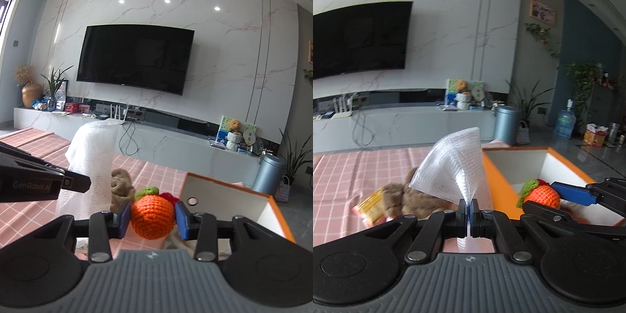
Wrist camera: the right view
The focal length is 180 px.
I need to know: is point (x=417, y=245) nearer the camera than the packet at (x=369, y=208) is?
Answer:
yes
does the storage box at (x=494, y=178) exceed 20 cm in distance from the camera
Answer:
yes
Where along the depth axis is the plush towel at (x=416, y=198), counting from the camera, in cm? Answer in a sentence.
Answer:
The plush towel at (x=416, y=198) has a depth from the camera of 28.1 cm.
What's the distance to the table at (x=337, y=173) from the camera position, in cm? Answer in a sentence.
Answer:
The distance from the camera to the table at (x=337, y=173) is 42.6 cm.
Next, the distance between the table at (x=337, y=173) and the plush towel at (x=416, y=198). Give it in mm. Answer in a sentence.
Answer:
Between the table at (x=337, y=173) and the plush towel at (x=416, y=198), the distance is 339 mm.
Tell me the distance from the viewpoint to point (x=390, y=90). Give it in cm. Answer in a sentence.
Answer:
Point (x=390, y=90) has a depth from the camera of 153.1 cm.
